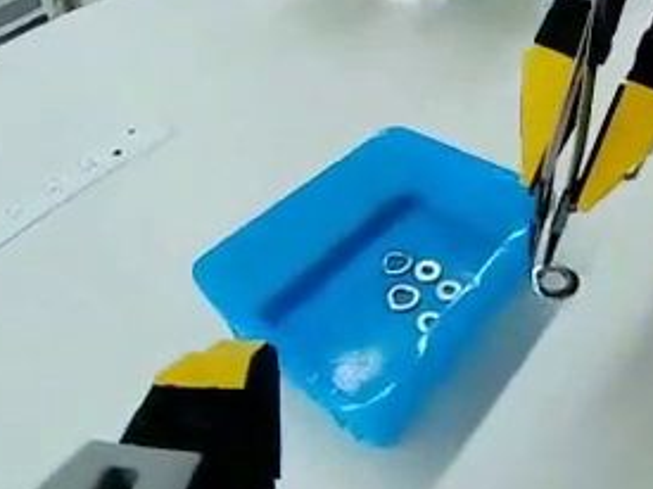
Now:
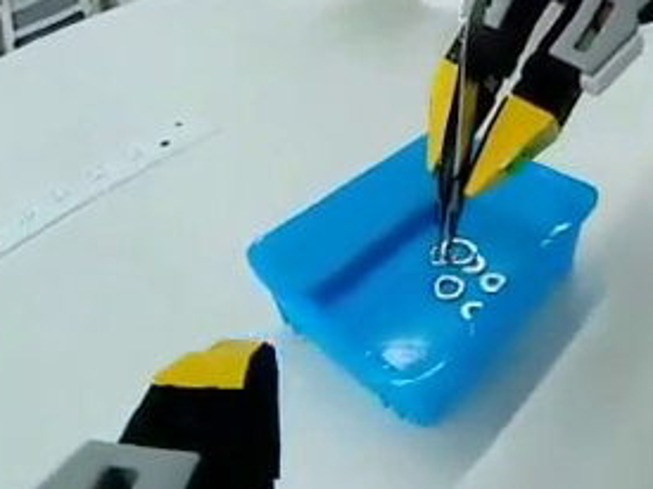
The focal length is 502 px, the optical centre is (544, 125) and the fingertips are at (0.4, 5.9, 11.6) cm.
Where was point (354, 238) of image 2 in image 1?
[306, 248]
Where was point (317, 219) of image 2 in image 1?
[265, 229]
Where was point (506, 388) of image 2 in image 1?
[468, 402]
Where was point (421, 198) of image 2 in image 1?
[377, 202]
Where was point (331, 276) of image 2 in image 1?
[281, 289]
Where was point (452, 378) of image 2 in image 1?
[408, 396]
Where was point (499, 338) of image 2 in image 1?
[458, 350]
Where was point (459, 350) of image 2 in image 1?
[416, 364]
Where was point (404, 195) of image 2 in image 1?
[358, 201]
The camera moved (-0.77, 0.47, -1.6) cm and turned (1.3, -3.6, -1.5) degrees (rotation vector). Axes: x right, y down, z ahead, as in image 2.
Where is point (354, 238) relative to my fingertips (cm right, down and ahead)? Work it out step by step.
Same point in image 1: (306, 248)
Lens distortion: too large to triangulate
Estimated depth ~ 28.1 cm
Right of the camera ~ -11.4 cm
Down from the camera ~ 6.8 cm
Offset = (right, down, depth) - fingertips = (-11.4, 6.8, 28.1) - (0.4, 5.9, 11.6) = (-11.8, 0.9, 16.5) cm
Would the fingertips close on that exact spot? no
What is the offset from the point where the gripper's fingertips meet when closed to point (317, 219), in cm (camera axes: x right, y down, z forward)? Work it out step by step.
Same point in image 1: (265, 229)
Lens distortion: too large to triangulate
Estimated depth ~ 25.2 cm
Right of the camera ~ -12.5 cm
Down from the camera ~ 5.2 cm
Offset = (right, down, depth) - fingertips = (-12.5, 5.2, 25.2) - (0.4, 5.9, 11.6) = (-12.9, -0.7, 13.6) cm
Would the fingertips close on that exact spot? no
